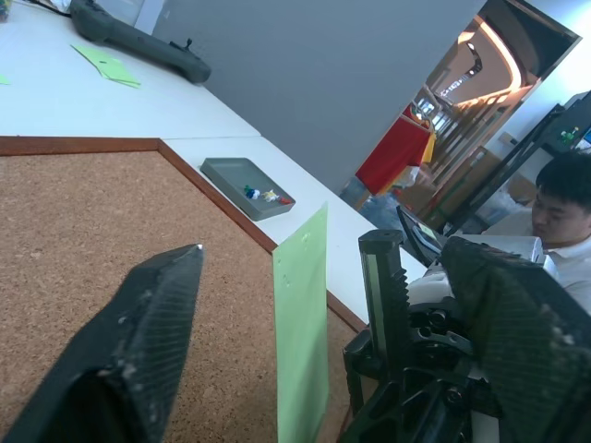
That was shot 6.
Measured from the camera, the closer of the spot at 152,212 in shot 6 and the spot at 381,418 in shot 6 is the spot at 381,418 in shot 6.
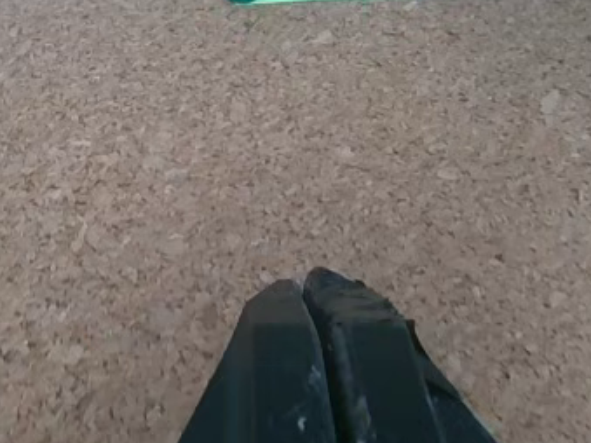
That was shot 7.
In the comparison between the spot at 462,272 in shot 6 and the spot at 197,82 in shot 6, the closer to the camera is the spot at 462,272 in shot 6.
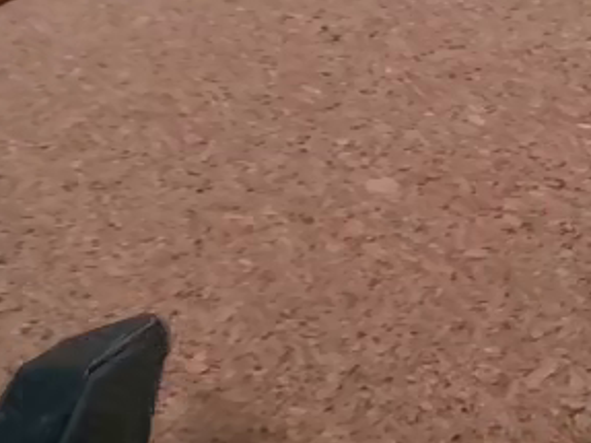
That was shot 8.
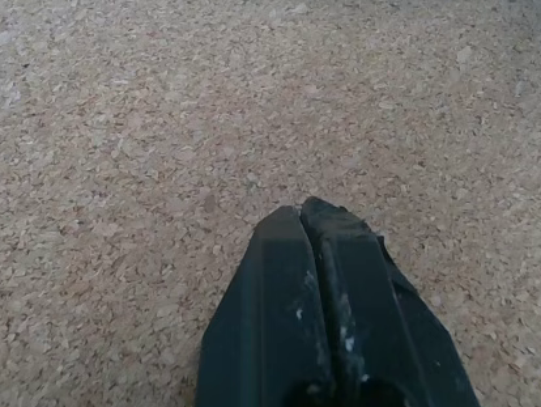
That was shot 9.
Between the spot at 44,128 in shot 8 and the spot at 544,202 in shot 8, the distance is 0.108 metres.
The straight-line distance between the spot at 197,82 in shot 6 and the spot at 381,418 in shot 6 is 0.680 metres.
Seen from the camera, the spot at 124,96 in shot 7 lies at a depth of 0.136 metres.
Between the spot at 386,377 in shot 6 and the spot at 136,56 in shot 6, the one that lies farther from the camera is the spot at 136,56 in shot 6.
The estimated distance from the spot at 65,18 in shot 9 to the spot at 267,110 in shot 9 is 0.068 metres.
